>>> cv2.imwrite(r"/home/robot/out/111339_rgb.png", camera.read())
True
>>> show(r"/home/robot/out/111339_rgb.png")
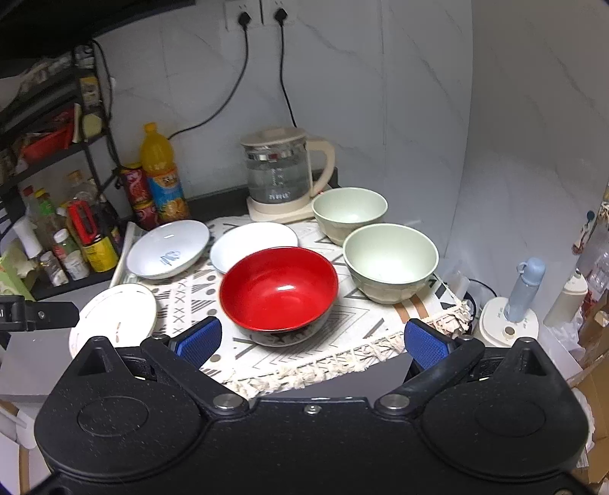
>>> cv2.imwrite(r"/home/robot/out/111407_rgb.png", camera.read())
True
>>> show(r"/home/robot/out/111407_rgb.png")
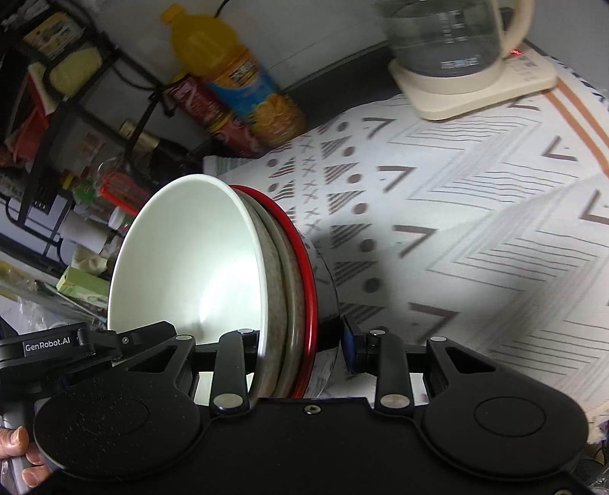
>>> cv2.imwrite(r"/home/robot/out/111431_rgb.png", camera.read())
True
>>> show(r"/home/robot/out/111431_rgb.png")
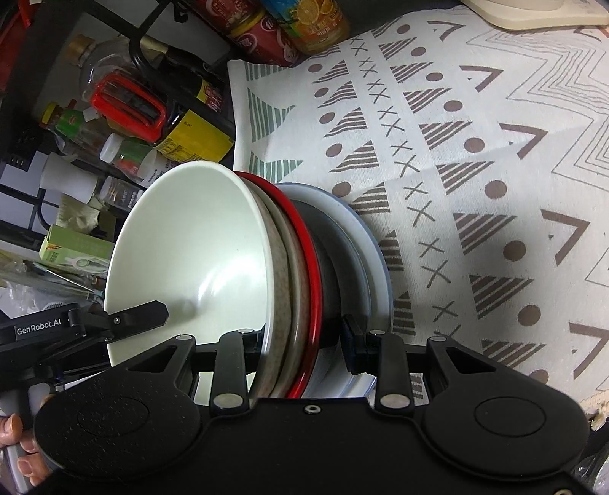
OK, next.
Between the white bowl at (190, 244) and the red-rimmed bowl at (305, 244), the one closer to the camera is the red-rimmed bowl.
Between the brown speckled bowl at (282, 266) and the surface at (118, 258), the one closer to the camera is the brown speckled bowl at (282, 266).
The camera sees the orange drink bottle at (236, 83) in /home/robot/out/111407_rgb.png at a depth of 31 centimetres.
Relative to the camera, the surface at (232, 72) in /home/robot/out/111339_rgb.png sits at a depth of 57 centimetres.
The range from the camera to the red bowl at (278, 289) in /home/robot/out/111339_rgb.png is 44 centimetres.
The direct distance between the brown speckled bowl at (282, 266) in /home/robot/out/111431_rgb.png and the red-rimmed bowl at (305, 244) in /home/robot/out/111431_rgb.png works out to 2 centimetres.
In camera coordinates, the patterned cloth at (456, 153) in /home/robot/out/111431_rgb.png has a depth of 19 centimetres.
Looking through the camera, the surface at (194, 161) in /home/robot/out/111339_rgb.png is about 66 centimetres away.
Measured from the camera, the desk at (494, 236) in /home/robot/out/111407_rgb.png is 21 centimetres away.
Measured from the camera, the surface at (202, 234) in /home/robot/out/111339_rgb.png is 59 centimetres away.
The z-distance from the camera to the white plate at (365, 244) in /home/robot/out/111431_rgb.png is 17 centimetres.
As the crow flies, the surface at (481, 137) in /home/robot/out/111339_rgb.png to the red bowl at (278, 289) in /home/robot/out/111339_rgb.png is 89 centimetres.
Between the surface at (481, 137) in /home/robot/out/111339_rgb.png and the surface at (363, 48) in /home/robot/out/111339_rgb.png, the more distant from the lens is the surface at (481, 137) in /home/robot/out/111339_rgb.png.
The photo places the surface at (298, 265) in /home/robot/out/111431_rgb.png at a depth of 11 centimetres.
